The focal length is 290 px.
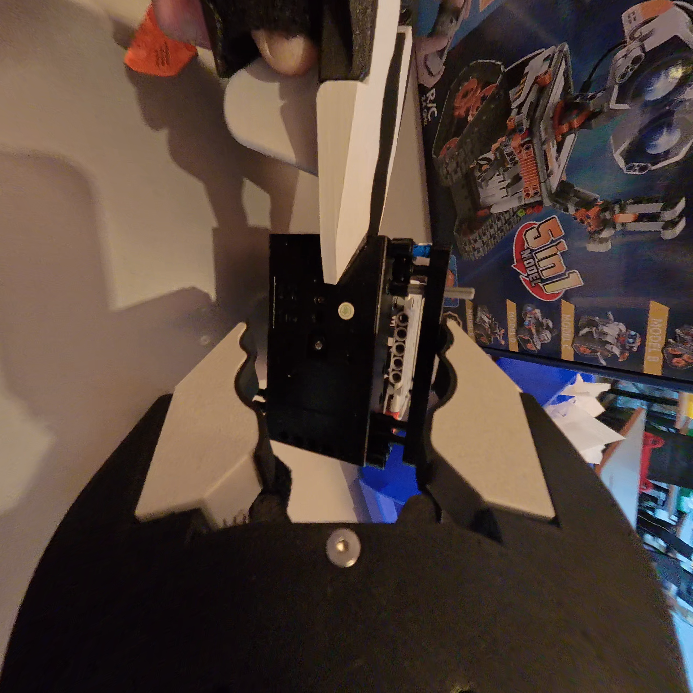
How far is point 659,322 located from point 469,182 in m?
0.17

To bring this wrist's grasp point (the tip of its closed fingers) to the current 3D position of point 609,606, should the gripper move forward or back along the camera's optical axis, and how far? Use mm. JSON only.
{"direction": "back", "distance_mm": 106}

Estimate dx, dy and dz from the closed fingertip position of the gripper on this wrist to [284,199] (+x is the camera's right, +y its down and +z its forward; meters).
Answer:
(-0.048, -0.096, 0.067)

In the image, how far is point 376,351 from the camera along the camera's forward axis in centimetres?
12.6

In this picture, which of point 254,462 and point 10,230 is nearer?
point 254,462

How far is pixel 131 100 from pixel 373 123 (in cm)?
16.2

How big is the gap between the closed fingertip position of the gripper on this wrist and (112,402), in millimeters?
156

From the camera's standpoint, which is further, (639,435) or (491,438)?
(639,435)

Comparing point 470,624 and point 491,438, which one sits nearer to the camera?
point 470,624

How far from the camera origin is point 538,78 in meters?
0.19

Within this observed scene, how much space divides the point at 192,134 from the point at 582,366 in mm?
316

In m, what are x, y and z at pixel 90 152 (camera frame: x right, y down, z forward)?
(-0.140, -0.106, 0.159)

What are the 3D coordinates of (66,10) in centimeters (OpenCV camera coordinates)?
(-14.1, -17.0, 14.7)

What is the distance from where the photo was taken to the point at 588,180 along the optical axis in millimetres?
186

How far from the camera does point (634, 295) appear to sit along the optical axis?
18.3cm

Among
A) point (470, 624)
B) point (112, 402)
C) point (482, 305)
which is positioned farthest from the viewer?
point (482, 305)

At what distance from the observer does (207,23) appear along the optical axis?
0.09 m

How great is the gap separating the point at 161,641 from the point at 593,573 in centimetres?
6.8

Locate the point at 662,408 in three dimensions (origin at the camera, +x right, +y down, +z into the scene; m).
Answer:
(3.878, 0.764, 3.568)

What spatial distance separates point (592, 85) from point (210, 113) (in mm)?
233

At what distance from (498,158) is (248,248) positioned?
0.20 m

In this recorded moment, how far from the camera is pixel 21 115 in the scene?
14.4cm

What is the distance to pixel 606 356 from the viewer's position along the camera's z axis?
206 millimetres

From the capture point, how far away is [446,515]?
0.07m

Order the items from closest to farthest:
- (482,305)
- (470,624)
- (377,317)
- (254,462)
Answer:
(470,624) < (254,462) < (377,317) < (482,305)

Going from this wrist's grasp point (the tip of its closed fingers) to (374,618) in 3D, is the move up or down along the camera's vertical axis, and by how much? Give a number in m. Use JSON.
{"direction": "down", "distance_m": 0.054}

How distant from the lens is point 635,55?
0.510 ft
